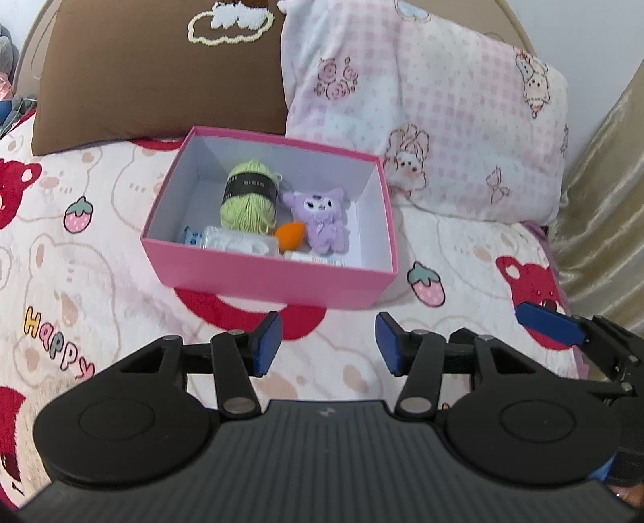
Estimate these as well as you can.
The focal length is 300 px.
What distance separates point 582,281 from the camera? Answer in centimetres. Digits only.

69.2

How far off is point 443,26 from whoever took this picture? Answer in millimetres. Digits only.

405

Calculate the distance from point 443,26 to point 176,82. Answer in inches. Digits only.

19.4

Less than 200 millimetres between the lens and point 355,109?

no

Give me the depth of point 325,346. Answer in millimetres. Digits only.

365

